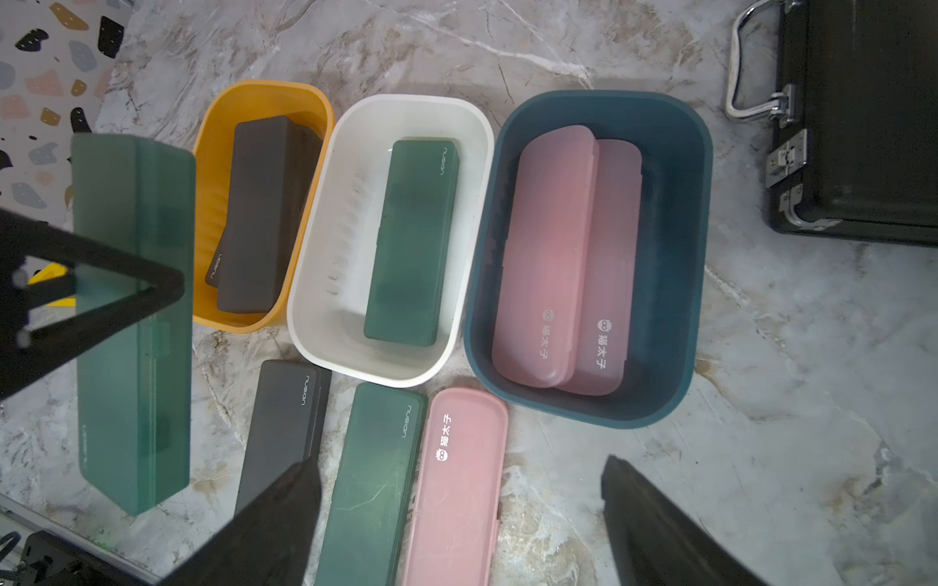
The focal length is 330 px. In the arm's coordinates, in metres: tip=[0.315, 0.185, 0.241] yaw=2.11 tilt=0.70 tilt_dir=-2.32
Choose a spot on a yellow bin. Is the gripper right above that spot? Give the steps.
Yellow bin: pixel (249, 100)
Where the gripper would land: (518, 400)
Gap right in the image ≈ -0.288 m
Gap up in the image ≈ 0.303 m
Image right, in the arm's axes = (cos(yaw), sin(yaw)) = (cos(2.11), sin(2.11)) = (-0.513, 0.858)
Image up, in the arm's axes = (-sin(yaw), cos(yaw)) = (-0.858, -0.513)
Move = gap right × image right + gap up × image up = -0.288 × (-0.513, 0.858) + 0.303 × (-0.858, -0.513) = (-0.112, -0.403) m
New position = tip + move = (0.315, 0.185) + (-0.112, -0.403) = (0.203, -0.218) m
Length of the move = √((-0.112)² + (-0.403)²) = 0.418 m
Lined up (within 0.02 m)? 0.418 ≥ 0.02, so no
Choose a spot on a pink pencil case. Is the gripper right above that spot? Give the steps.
Pink pencil case: pixel (454, 526)
Where the gripper would land: (518, 400)
Gap right in the image ≈ -0.056 m
Gap up in the image ≈ -0.099 m
Image right, in the arm's axes = (cos(yaw), sin(yaw)) = (cos(2.11), sin(2.11)) = (-0.513, 0.858)
Image up, in the arm's axes = (-sin(yaw), cos(yaw)) = (-0.858, -0.513)
Move = gap right × image right + gap up × image up = -0.056 × (-0.513, 0.858) + (-0.099) × (-0.858, -0.513) = (0.114, 0.003) m
New position = tip + move = (0.315, 0.185) + (0.114, 0.003) = (0.429, 0.188) m
Length of the move = √(0.114² + 0.003²) = 0.114 m
Lined up (within 0.02 m)? 0.114 ≥ 0.02, so no
